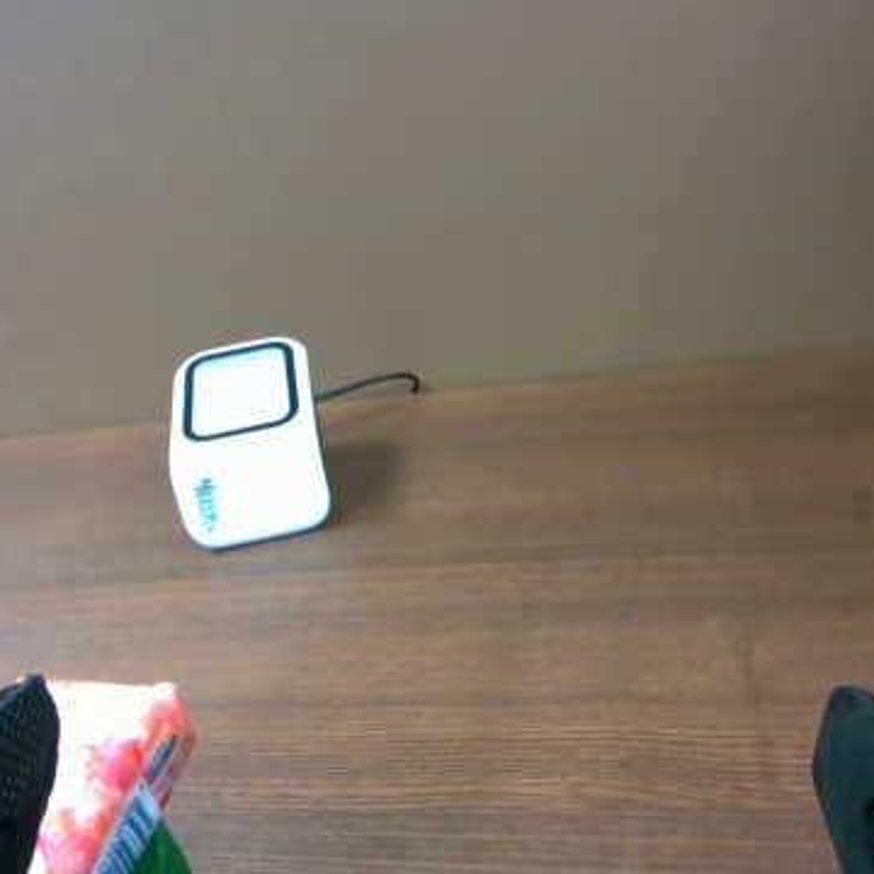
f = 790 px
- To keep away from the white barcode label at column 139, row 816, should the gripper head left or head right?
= right
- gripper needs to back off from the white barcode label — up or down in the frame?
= up
